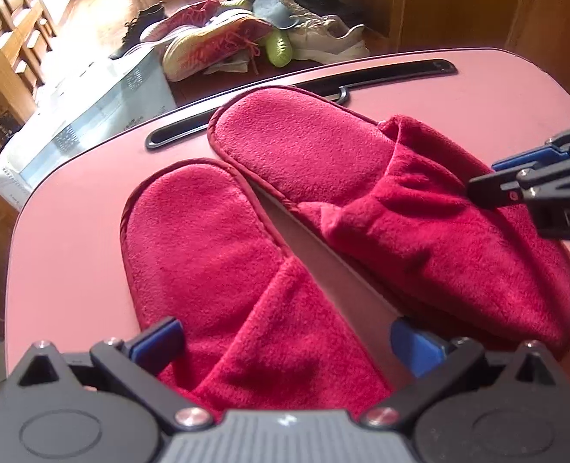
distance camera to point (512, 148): 20.3 cm.
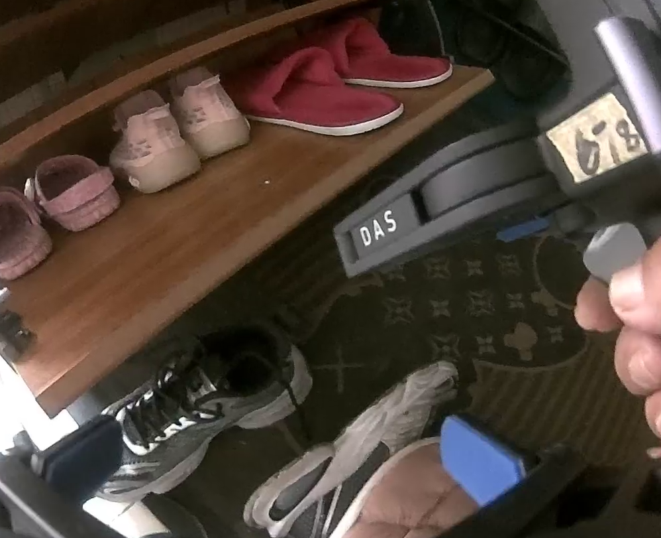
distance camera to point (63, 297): 32.1 cm.
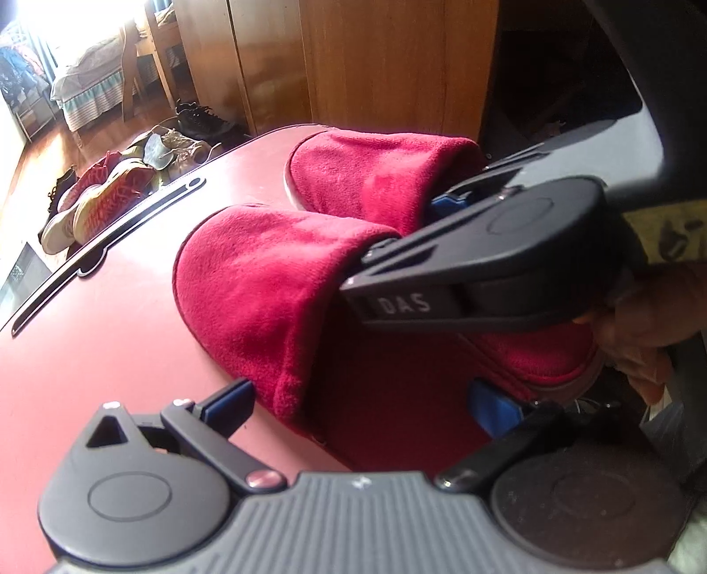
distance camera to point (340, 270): 12.9 cm.
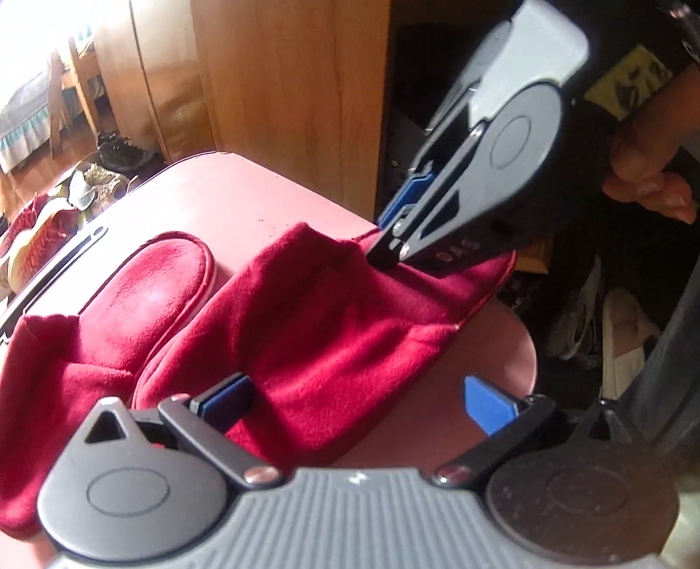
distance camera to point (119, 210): 25.4 cm.
